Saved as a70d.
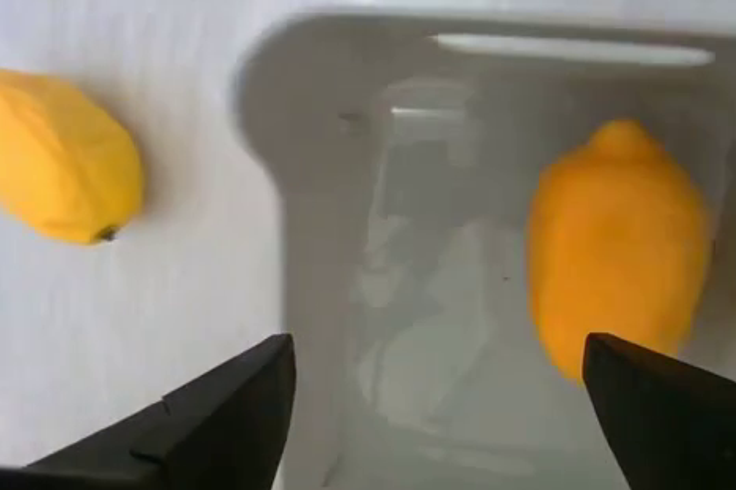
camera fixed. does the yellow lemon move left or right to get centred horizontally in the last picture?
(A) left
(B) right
B
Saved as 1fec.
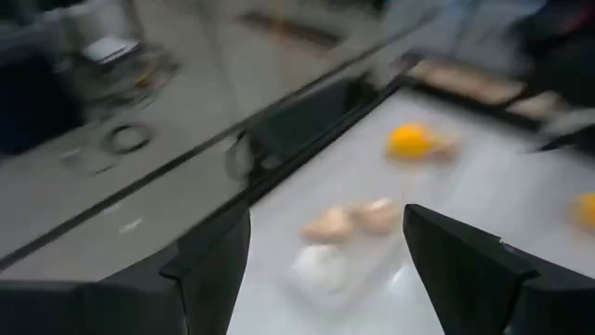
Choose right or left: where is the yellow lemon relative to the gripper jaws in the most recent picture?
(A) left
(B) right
B
